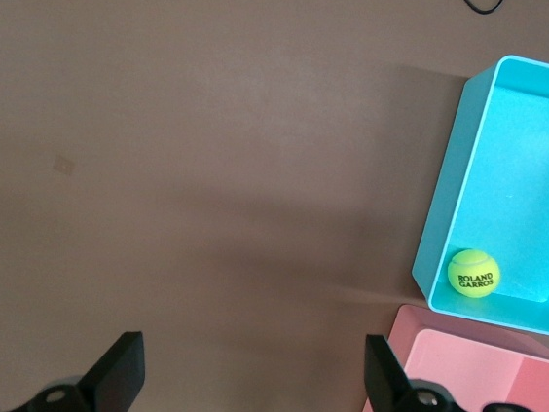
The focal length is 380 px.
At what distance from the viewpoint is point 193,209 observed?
0.57m

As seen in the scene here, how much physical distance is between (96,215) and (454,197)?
20.09 inches

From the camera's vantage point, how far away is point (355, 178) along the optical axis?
554 millimetres

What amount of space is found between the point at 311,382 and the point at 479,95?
1.617ft

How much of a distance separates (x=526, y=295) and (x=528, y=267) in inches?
1.83

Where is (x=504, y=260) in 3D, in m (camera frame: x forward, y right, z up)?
(0.568, 0.355, -0.084)

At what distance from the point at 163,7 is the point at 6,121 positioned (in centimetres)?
28.5

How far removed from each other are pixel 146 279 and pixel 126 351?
48.5cm

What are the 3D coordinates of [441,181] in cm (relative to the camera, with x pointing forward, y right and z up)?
(53.5, 24.0, 3.5)

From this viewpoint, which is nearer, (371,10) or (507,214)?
(371,10)

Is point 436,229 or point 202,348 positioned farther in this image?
point 202,348

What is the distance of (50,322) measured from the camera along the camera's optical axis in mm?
611

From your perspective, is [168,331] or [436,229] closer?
[436,229]

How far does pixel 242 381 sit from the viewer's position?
0.62 meters

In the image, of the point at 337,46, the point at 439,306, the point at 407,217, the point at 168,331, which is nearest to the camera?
the point at 439,306

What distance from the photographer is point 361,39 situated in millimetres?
521

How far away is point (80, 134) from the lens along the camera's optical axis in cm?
55.7

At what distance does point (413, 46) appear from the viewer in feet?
1.71

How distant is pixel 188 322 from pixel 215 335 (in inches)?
1.89

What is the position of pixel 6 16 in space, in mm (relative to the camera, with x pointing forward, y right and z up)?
(532, -375, 266)

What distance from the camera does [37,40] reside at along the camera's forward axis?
53.6 centimetres

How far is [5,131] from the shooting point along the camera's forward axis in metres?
0.56

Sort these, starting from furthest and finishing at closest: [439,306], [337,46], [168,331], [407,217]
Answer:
[168,331] > [407,217] > [337,46] > [439,306]
